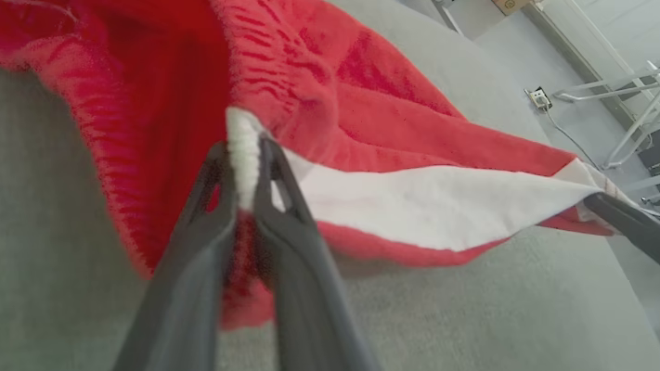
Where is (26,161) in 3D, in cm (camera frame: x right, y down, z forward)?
(-8.5, -0.6, 11.3)

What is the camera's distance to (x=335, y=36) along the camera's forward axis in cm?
25.7

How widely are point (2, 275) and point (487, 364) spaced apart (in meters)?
0.226

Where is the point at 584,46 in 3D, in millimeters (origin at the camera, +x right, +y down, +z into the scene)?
(1586, -891, 3149)

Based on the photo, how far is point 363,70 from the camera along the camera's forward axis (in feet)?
0.882

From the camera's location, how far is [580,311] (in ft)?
1.250

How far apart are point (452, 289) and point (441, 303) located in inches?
0.66

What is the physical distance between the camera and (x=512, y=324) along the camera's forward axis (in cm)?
28.9

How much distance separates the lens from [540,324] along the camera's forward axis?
31.9 cm

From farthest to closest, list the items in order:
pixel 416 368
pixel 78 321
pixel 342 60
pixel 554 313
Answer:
pixel 554 313
pixel 342 60
pixel 416 368
pixel 78 321

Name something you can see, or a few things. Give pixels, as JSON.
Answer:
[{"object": "waistband", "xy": [275, 57]}, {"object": "shorts", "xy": [191, 19]}]

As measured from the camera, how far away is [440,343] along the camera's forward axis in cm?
22.9

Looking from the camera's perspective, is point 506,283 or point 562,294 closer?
point 506,283

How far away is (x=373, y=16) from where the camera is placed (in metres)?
0.361

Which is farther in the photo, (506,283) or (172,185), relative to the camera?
(506,283)

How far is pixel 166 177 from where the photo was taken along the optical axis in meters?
0.135

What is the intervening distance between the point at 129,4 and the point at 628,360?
1.476 ft

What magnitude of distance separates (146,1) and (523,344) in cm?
26.8
